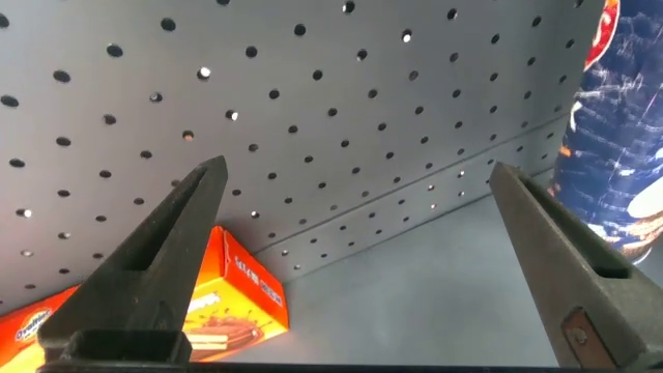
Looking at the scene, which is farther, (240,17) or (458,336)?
(458,336)

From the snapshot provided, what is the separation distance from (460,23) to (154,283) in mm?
179

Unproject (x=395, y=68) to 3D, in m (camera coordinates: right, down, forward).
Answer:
(0.034, -0.066, 0.182)

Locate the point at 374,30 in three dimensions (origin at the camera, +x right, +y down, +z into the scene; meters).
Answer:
(0.021, -0.078, 0.164)

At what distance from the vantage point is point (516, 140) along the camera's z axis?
251 mm

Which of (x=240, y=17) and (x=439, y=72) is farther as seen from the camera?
(x=439, y=72)

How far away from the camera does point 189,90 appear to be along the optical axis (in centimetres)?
15.7

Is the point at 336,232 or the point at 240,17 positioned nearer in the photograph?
the point at 240,17

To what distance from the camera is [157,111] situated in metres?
0.158

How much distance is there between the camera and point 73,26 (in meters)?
0.128

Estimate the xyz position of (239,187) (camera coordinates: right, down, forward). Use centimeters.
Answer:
(-5.5, -0.3, 20.5)

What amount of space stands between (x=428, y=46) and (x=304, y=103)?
7.1 cm

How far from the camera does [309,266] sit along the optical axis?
277mm

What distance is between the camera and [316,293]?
271mm

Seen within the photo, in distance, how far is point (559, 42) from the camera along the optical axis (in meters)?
0.204

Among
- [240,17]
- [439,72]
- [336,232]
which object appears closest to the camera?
[240,17]

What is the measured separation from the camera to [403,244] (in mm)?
280

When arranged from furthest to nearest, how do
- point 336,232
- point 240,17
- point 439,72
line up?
point 336,232 > point 439,72 > point 240,17

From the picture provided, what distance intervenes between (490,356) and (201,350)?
0.647ft

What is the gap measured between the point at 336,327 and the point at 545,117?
21.4 cm

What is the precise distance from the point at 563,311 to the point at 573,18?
7.34 inches

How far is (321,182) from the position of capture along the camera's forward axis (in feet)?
0.740

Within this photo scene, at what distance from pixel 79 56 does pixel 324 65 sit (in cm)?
10.3
